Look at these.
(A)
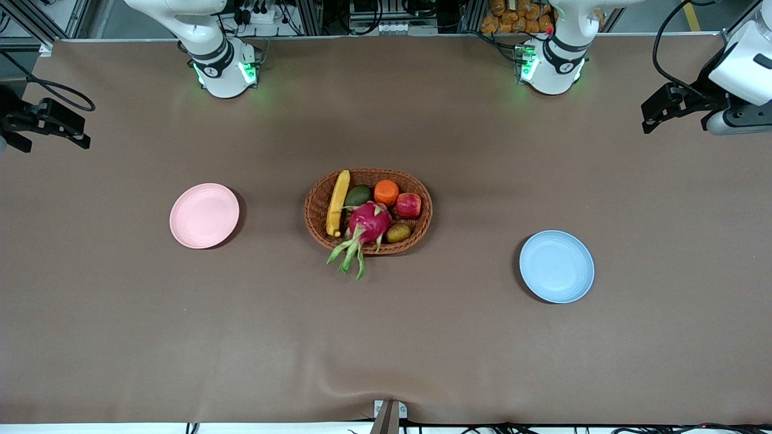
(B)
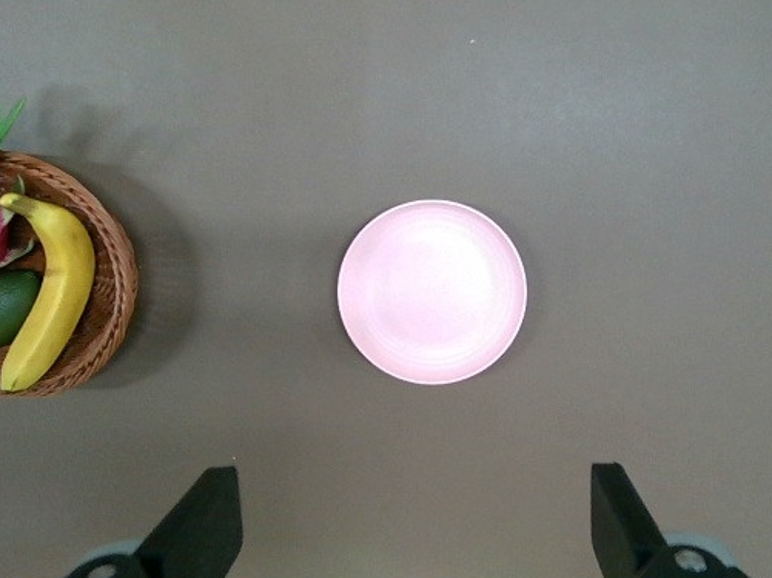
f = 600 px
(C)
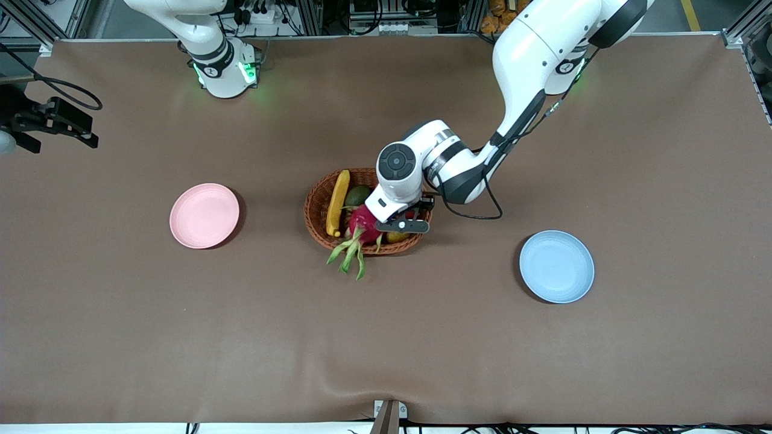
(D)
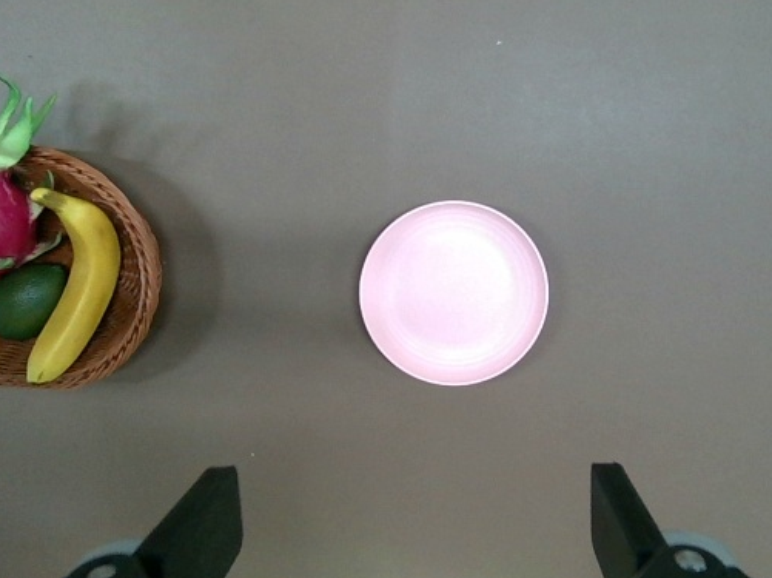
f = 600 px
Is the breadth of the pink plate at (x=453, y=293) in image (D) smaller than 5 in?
No
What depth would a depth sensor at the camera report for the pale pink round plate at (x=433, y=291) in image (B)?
25.1 in
